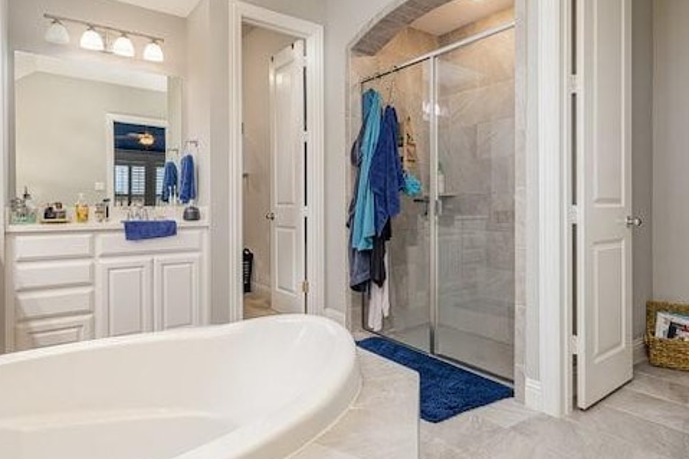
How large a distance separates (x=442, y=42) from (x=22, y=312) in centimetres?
393

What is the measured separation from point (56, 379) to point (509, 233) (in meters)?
2.61

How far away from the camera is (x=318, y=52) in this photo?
3.33m

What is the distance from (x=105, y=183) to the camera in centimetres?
312

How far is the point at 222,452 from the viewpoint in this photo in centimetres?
79

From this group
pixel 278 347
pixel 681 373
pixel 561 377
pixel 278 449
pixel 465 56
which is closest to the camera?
pixel 278 449

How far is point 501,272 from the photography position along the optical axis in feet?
9.79

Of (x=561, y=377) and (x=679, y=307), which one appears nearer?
(x=561, y=377)

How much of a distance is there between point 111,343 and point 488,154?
2.56 metres

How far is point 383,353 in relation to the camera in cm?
284

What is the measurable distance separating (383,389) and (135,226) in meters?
2.07

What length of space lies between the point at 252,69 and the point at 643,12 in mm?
3332

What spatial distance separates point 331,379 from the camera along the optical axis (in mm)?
1075

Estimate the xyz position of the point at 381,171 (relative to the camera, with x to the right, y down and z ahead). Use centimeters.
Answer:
(26, -39, 288)

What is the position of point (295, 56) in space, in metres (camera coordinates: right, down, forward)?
(-0.40, -1.42, 3.51)

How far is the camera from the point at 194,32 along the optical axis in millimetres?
3172

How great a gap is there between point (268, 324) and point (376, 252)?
4.77 ft

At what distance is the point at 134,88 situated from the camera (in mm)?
3227

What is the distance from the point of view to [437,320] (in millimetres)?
3012

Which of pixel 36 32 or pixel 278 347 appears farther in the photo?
pixel 36 32

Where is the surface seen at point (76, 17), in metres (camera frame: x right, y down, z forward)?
(-1.83, -1.46, 2.98)

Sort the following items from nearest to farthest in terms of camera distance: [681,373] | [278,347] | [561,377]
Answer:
[278,347], [561,377], [681,373]
